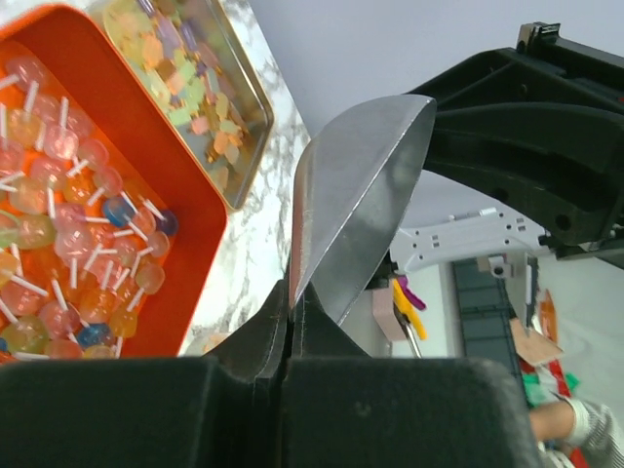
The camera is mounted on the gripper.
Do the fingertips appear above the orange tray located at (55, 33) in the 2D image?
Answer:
no
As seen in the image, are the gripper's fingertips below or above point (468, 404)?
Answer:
above
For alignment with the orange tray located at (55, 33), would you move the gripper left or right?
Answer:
left
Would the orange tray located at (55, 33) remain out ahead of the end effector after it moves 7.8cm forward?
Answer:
yes
